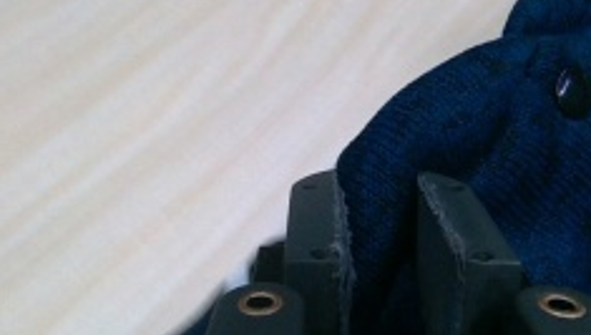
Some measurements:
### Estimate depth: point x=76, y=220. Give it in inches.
9.5 inches

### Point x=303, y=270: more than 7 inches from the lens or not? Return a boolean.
false

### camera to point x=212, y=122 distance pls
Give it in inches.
10.7 inches

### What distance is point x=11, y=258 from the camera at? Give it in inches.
9.1 inches

